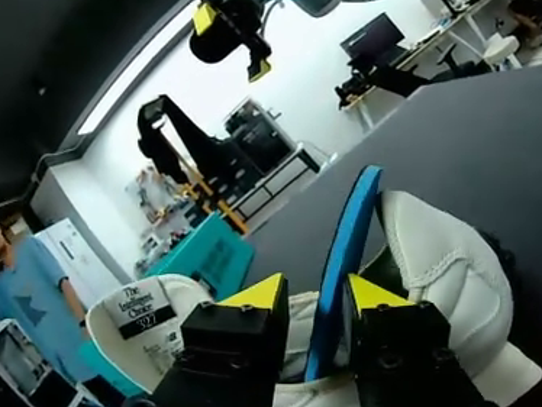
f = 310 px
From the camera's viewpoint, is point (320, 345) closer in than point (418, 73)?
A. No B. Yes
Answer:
B
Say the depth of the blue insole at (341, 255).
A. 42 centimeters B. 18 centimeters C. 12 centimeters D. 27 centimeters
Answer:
C
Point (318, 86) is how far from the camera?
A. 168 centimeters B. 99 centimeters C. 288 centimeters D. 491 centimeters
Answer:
C
